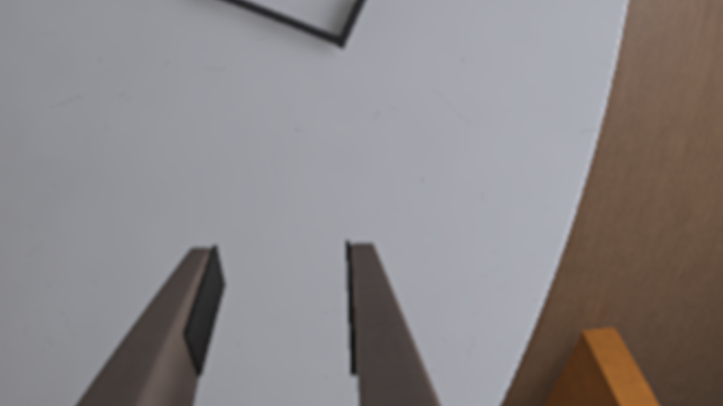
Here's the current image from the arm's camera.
From the fingertips, the distance to the hex key at pixel (288, 20) comes to 0.109 m.
To face the point at (557, 73) head-on, the hand should translate 0.122 m to the right and 0.033 m up.
The side-to-side move that centers the gripper on the point at (220, 150) is 0.039 m to the left.
The distance from the camera to the point at (557, 73) is 0.220 m.
The side offset from the fingertips to the point at (117, 178) works out to 0.097 m to the left.
The point at (220, 150) sits 0.235 m from the camera.
